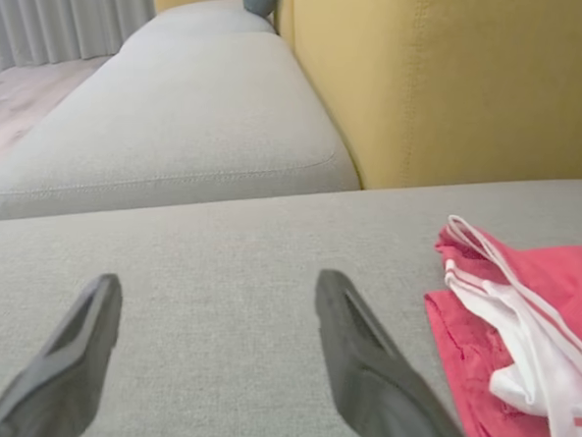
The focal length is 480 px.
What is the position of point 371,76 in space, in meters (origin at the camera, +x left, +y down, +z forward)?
(-0.099, -0.178, 0.646)

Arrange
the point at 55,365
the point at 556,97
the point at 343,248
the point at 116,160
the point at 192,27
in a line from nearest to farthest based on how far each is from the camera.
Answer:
the point at 55,365 < the point at 343,248 < the point at 556,97 < the point at 116,160 < the point at 192,27

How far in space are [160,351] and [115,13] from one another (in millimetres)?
3773

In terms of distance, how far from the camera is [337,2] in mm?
837

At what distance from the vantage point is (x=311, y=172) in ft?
2.179

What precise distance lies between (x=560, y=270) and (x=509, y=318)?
0.186 ft

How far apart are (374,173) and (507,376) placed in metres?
0.449

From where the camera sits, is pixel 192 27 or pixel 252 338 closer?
pixel 252 338

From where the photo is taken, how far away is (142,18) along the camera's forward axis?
11.514 feet

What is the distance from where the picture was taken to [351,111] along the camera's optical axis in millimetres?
731

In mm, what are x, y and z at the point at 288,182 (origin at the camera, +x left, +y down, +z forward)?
(5, -47, 651)

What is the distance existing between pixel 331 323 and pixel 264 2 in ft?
6.275

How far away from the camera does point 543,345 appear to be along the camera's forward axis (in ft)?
0.790

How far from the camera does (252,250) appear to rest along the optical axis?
0.373 meters

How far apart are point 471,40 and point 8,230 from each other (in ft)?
1.661

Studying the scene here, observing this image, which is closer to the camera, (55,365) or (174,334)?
(55,365)

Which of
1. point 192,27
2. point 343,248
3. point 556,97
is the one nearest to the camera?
point 343,248

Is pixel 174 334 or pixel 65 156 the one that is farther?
pixel 65 156

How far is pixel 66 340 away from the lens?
0.081 metres

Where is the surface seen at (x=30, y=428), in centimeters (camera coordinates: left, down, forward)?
(3.7, 3.1, 6.3)

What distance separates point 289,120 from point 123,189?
27.8 centimetres

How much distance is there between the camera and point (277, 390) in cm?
25.2

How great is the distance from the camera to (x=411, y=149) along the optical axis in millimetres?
606
